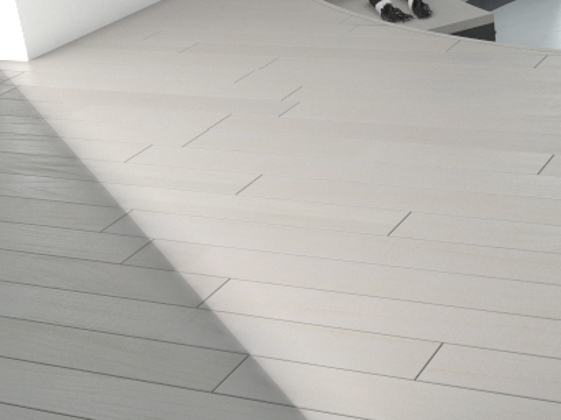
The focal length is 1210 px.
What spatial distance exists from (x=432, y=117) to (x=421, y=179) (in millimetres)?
434

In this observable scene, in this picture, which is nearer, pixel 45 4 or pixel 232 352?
pixel 232 352

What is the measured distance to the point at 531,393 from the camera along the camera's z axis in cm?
201

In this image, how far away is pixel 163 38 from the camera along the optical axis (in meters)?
4.44

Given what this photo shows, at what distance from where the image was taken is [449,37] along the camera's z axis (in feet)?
13.1

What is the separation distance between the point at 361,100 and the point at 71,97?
0.97 metres

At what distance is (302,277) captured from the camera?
253 cm

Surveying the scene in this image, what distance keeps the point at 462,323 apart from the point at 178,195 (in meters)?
1.01

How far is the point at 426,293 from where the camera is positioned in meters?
2.38

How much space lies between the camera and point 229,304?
2.46 meters

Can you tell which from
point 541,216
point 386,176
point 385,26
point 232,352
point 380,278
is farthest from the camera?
point 385,26

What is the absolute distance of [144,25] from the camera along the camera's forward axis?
4.66 m

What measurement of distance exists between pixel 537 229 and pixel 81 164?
1.33 metres

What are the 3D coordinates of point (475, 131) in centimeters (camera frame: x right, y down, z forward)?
(52, -21, 317)

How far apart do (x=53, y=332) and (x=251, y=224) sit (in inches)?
21.8

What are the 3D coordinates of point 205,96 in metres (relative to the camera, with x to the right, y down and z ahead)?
(-0.23, -0.35, 3.76)

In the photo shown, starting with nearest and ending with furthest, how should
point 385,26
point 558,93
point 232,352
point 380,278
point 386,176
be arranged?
point 232,352, point 380,278, point 386,176, point 558,93, point 385,26

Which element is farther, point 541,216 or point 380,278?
point 541,216

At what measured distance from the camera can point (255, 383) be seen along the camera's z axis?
217cm

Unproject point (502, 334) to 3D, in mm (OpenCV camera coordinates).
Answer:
(407, 230, 2195)

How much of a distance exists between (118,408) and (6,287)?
631mm

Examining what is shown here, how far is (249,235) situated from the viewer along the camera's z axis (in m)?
2.76

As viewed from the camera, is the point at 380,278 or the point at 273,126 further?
the point at 273,126
